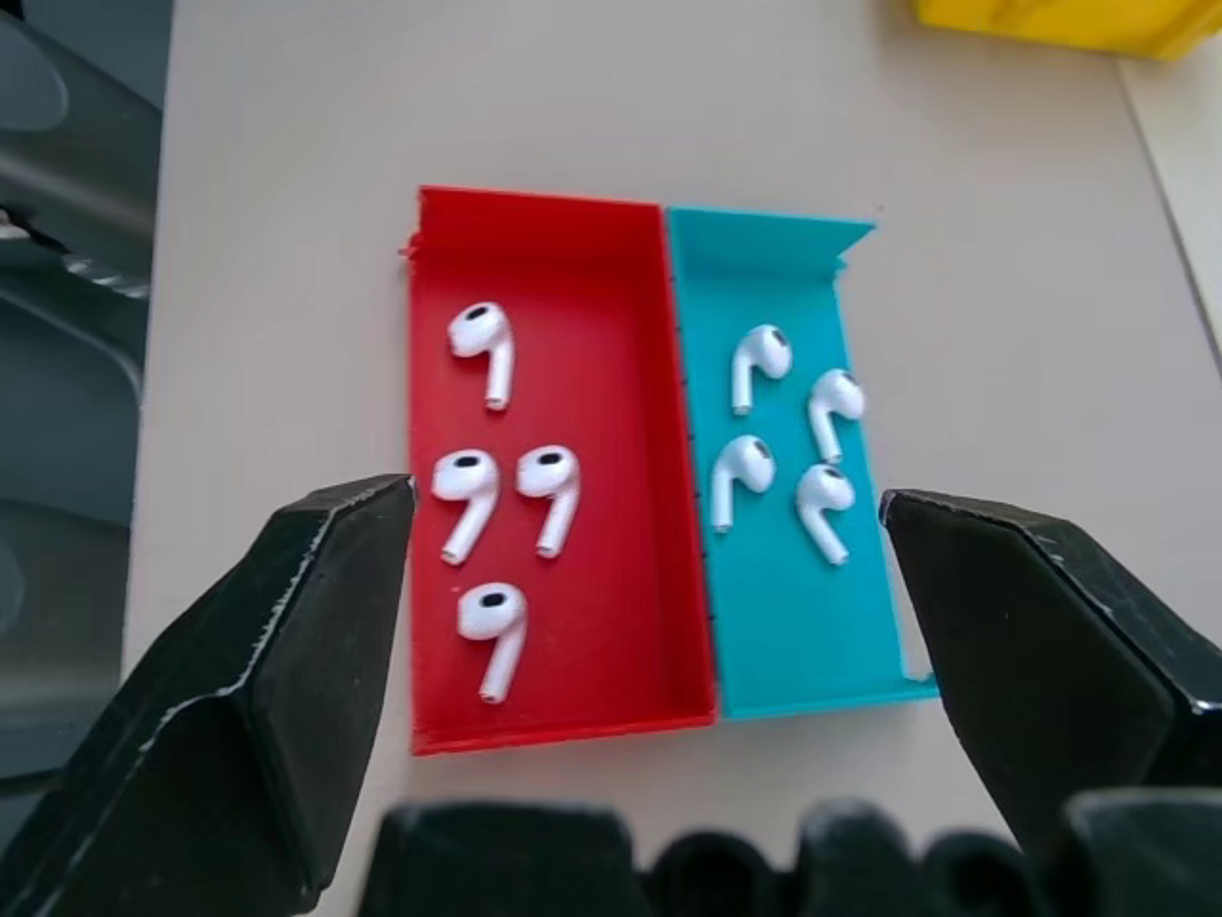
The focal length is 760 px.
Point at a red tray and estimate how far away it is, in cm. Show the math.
Pixel: (617, 660)
Opposite edges: (415, 471), (690, 467)
Size in pixels = √((690 - 415)² + (471 - 467)²) = 275 px
Actual size ≈ 7.8 cm
Distance from the camera = focal length × actual size / size in pixels = 760 × 7.8 / 275 = 21.6 cm
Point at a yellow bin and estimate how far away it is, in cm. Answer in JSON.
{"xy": [1165, 29], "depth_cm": 33.2}
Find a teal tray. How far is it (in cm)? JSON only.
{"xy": [804, 625], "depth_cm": 22.6}
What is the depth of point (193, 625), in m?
0.061
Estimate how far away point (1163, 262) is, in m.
0.307
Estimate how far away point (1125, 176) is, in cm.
31.9
